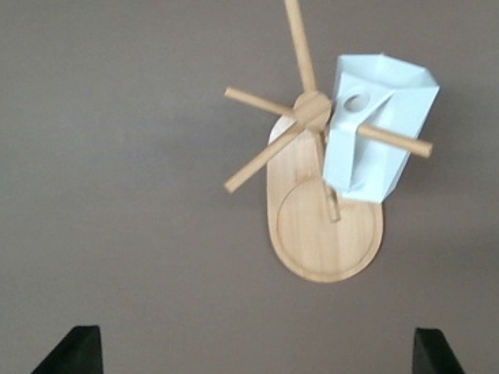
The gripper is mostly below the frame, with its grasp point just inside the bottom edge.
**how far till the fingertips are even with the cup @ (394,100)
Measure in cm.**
Around 23.0 cm

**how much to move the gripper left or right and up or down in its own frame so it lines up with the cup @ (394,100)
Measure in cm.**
Right: 8.6 cm and up: 8.6 cm

